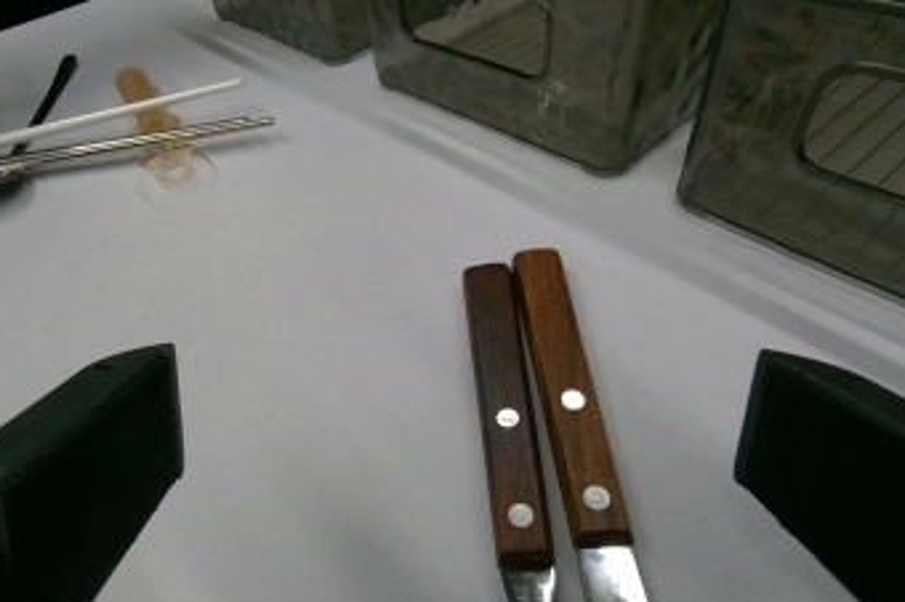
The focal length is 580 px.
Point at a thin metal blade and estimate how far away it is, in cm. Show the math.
Position in the image: (621, 579)
Edges: (587, 599), (642, 589)
Size in pixels = √((642 − 587)² + (599 − 589)²) = 56 px
Actual size ≈ 1.2 cm
Depth = focal length × actual size / size in pixels = 580 × 1.2 / 56 = 12.4 cm
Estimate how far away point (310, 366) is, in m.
0.18
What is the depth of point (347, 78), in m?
0.32
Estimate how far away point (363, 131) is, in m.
0.28
